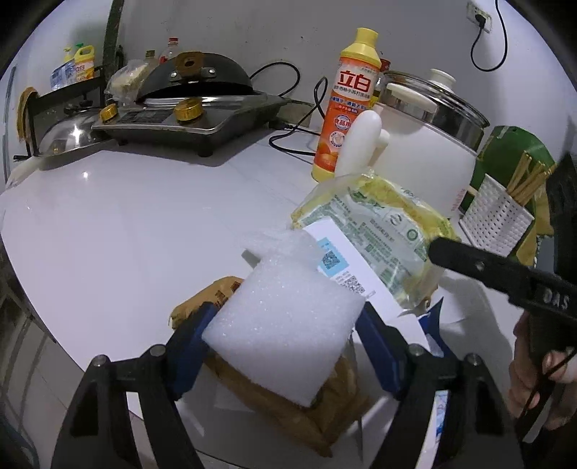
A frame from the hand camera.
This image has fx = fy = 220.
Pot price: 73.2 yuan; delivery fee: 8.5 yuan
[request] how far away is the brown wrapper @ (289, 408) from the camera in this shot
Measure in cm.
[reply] Approximately 8.6 cm.
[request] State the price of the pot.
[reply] 73.2 yuan
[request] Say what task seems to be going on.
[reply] Picking up a crumpled white item
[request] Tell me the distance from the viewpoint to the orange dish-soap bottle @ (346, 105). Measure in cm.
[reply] Approximately 22.2 cm.
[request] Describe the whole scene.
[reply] Black gripper fingers are around a crumpled white item above some brown wrapping on a white table. Nearby are a clear and yellow plastic packet, a white card with a QR code and an orange bottle with a yellow cap. A white pot with a glass lid and a dark-lidded cooking appliance stand further back, near a grey wall.
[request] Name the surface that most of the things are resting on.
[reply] A white tabletop
